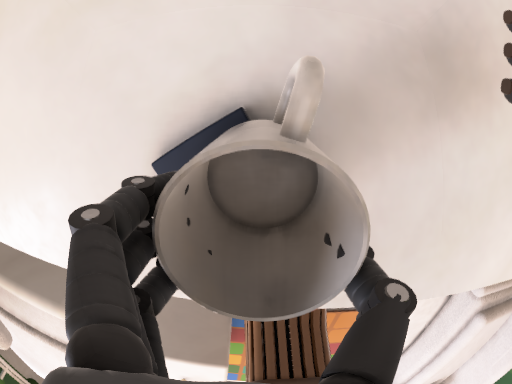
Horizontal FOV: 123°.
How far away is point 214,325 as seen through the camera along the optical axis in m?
1.075

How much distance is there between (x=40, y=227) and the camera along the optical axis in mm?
238

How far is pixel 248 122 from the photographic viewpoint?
0.143 m

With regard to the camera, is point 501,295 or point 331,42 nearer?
point 331,42

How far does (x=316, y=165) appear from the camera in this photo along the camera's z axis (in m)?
0.163

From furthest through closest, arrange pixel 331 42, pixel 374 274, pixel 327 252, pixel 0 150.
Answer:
1. pixel 0 150
2. pixel 331 42
3. pixel 327 252
4. pixel 374 274

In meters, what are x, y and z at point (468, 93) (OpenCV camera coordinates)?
(0.237, -0.110, 0.174)

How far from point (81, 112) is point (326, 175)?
23.1 cm

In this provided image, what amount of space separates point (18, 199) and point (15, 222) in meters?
0.056

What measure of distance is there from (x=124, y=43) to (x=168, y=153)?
113mm

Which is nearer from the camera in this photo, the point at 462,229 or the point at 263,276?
the point at 263,276

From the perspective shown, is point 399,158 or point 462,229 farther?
point 462,229

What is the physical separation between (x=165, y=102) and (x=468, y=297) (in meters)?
2.156

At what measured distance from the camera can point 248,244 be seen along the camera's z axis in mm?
164

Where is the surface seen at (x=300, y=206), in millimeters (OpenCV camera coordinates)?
(33, 11, 176)

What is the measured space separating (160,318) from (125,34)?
4.110ft

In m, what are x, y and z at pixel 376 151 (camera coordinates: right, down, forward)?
(0.114, -0.038, 0.204)

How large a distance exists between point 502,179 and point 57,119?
0.579 m

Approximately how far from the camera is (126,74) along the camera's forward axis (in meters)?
0.172

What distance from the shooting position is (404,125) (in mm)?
193

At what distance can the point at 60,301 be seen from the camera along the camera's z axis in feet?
1.925

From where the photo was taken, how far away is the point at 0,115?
171mm

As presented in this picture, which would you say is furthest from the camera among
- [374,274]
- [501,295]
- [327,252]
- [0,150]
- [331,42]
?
[501,295]
